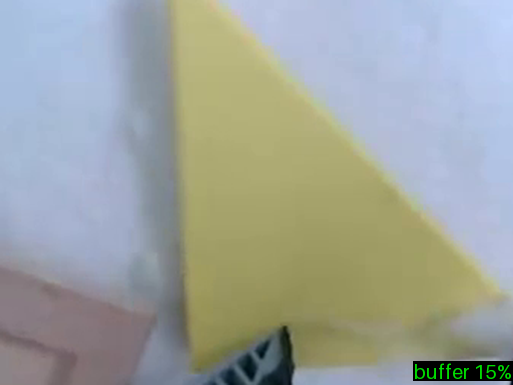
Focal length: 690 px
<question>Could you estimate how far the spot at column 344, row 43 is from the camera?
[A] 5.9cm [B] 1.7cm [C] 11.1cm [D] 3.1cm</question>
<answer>C</answer>
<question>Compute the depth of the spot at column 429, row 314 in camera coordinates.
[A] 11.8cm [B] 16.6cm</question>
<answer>A</answer>
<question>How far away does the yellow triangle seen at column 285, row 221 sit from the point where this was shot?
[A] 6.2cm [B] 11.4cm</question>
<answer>B</answer>
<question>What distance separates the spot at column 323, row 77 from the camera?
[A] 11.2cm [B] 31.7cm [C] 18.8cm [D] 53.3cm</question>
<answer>A</answer>
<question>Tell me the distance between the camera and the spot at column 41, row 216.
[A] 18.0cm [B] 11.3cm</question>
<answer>B</answer>
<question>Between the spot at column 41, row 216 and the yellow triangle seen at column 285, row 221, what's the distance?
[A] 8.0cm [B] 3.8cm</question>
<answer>B</answer>
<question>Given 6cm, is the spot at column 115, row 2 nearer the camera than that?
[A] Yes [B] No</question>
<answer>B</answer>
